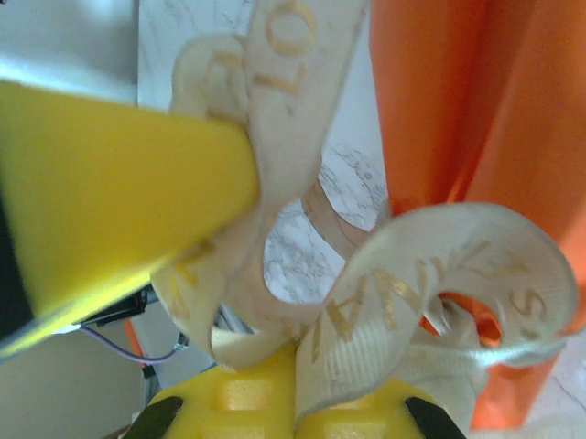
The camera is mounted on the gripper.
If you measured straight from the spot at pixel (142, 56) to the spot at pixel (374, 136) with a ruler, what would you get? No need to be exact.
roughly 43 cm

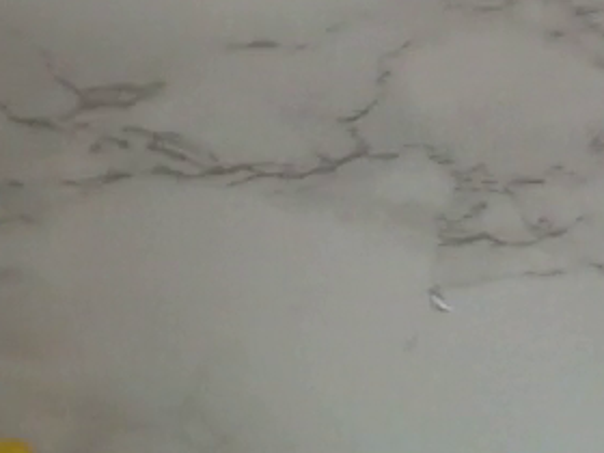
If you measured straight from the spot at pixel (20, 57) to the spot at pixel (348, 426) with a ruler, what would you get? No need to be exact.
roughly 8 cm

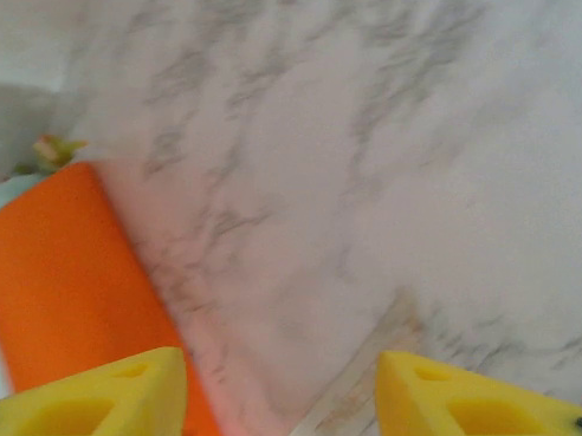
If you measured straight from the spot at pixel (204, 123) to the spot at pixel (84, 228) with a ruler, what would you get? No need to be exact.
roughly 13 cm

